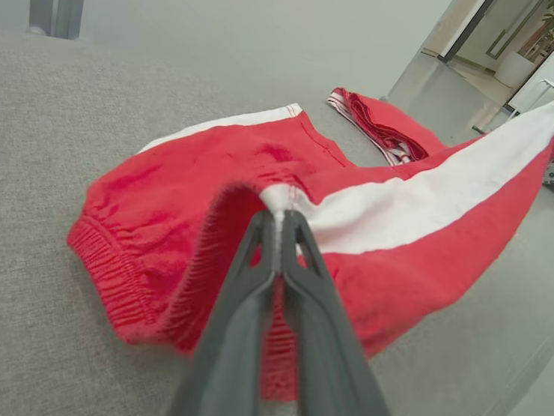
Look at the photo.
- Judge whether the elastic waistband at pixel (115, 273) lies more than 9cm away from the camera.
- yes
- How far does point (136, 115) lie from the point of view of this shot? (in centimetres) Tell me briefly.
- It's 30.3cm away.
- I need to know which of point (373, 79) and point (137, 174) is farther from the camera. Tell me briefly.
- I think point (373, 79).
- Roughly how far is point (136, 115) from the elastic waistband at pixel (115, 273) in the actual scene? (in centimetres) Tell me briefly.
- Close to 17.6cm.
